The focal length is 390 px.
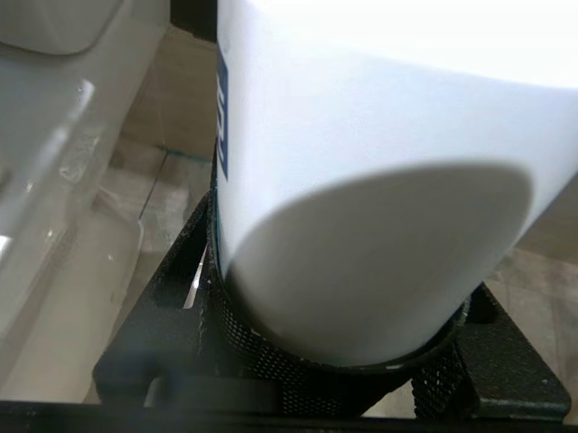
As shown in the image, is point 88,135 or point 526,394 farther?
point 88,135

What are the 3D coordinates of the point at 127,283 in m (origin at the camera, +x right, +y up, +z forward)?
(-0.244, -0.102, 0.576)

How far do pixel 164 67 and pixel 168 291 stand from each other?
49.6 cm

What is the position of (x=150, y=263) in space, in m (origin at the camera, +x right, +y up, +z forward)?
(-0.220, -0.075, 0.608)

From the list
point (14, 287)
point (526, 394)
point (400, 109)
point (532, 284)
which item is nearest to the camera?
point (400, 109)

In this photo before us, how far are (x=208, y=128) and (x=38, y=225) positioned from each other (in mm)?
463

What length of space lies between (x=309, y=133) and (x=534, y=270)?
779 mm

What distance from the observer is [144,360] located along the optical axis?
70mm

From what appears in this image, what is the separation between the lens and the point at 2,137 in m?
0.17

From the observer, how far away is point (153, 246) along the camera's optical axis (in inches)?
24.03

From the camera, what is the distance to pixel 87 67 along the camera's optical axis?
0.654ft

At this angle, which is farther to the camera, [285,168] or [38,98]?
[38,98]

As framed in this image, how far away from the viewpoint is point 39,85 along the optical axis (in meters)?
0.19

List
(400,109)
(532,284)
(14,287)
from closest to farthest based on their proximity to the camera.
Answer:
(400,109) < (14,287) < (532,284)

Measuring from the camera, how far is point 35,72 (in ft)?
0.62

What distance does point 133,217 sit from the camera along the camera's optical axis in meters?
0.62

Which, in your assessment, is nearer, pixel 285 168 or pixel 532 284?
pixel 285 168

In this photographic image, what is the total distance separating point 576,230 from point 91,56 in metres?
0.71

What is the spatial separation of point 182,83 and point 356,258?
21.15 inches

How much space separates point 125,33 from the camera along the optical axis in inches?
8.89

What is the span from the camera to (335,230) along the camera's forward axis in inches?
2.11

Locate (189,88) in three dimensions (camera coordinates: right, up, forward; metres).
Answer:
(-0.140, 0.180, 0.539)

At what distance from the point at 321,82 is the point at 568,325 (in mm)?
791
